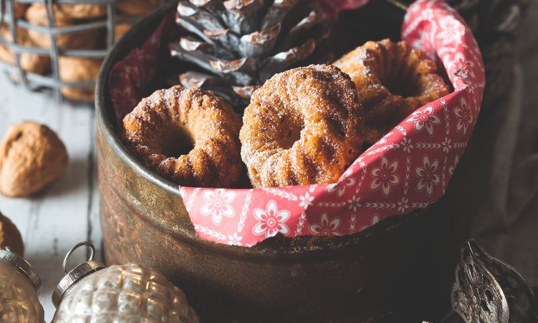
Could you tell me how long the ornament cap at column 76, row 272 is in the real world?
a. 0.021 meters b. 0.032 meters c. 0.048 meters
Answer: b
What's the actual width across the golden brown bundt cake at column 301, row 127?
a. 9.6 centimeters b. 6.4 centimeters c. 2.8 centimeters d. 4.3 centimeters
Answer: b
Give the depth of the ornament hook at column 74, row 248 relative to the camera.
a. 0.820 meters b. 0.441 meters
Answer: b
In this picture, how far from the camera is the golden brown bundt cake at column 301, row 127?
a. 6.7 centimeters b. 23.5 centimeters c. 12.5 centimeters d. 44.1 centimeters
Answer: d
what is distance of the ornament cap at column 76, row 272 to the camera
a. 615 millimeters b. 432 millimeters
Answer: b
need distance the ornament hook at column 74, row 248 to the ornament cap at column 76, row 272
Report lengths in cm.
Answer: 1.4 centimeters
